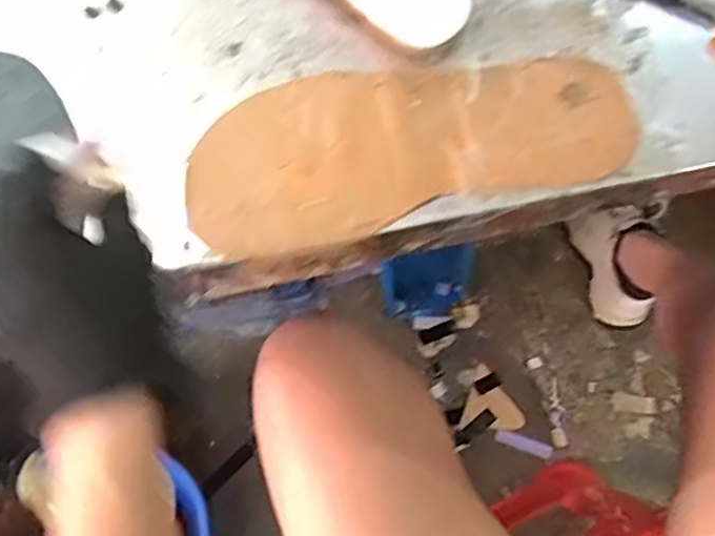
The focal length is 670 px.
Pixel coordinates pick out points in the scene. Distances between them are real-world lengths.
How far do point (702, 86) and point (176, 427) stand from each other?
33.48 inches

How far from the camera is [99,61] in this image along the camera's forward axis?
1.393ft

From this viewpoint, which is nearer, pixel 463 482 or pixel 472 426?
pixel 463 482

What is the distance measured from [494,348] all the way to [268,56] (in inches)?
29.10

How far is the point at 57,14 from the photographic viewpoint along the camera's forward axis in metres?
0.439

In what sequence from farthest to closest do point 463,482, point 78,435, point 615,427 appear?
point 615,427 > point 463,482 > point 78,435

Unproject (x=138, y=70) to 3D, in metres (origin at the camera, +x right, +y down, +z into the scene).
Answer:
(-0.134, -0.120, 0.419)

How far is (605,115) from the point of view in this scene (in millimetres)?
385

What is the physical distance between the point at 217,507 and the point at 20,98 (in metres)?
0.756

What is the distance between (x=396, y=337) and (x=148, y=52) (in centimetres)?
71.4

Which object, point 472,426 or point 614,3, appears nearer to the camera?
point 614,3

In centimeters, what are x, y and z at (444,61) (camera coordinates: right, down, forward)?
(5.1, -12.0, 40.1)

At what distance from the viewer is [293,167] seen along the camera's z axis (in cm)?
38.5

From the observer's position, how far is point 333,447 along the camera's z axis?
450mm

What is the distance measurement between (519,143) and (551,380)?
0.730m

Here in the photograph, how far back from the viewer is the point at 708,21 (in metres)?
0.403

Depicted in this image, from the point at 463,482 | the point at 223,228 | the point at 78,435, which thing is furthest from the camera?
the point at 463,482

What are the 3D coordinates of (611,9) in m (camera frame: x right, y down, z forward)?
(0.150, -0.151, 0.408)

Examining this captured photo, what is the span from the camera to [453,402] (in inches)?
40.65

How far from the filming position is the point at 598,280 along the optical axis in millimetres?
1062

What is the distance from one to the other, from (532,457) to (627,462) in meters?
0.140

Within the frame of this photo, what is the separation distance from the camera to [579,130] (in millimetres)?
383

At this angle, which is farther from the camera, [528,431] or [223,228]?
[528,431]
